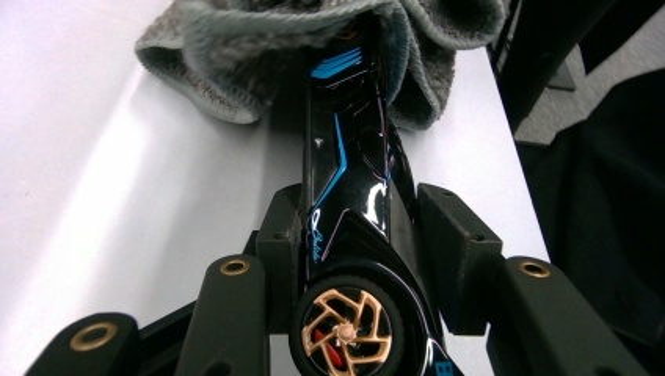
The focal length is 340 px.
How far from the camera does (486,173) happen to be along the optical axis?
0.168m

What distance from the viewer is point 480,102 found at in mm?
191

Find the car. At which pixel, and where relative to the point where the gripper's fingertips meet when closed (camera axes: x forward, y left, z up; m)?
[350, 157], offset (-0.027, 0.005, 0.015)

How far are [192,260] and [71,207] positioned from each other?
5.5cm

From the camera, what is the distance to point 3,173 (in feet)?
0.455

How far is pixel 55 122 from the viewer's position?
153mm

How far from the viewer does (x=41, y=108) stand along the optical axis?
15.6 cm

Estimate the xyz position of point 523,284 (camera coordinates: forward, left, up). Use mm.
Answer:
(60, -34, -17)

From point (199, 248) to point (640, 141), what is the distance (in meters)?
0.324

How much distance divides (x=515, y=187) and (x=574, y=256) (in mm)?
114

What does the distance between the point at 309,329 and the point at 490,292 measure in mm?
39

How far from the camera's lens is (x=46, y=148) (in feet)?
0.481

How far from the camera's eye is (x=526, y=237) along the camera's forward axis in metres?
0.153

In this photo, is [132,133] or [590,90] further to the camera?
[590,90]

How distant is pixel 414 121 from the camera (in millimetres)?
158

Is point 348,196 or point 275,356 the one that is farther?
point 275,356

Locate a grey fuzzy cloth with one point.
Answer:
(236,47)

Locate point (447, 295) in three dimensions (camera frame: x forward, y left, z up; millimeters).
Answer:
(75, -25, -24)

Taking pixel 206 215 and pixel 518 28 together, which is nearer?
pixel 206 215
